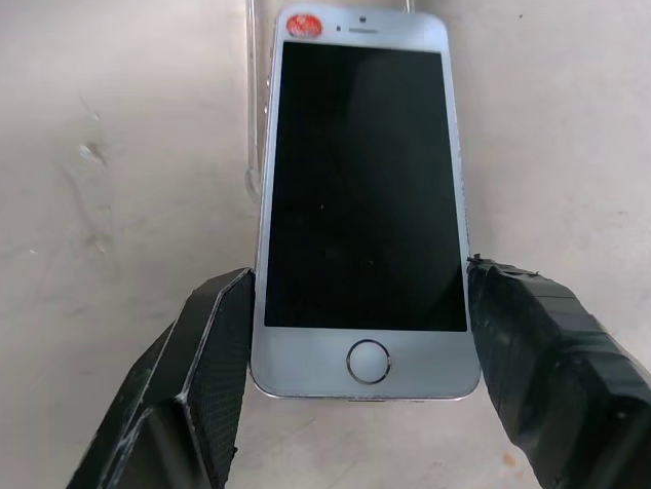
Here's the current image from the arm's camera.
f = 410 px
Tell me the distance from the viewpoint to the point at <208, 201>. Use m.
0.122 meters.
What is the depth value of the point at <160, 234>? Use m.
0.119 meters.
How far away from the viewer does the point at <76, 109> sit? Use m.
0.128 meters.
